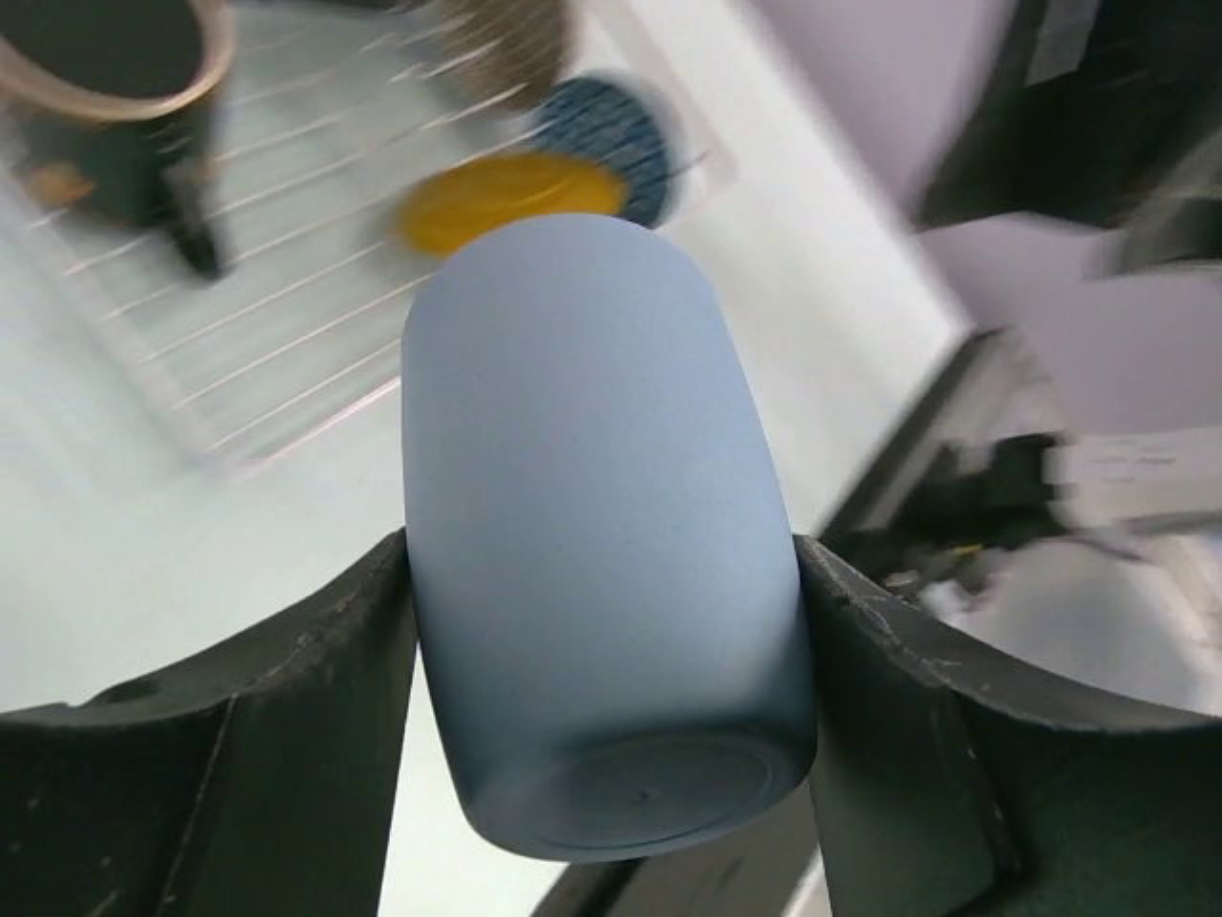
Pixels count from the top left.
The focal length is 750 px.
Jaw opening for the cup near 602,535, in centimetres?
6.1 cm.

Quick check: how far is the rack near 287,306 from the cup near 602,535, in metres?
0.427 m.

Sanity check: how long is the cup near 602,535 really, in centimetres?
11.4 cm.

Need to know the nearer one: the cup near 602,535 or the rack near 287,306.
The cup.

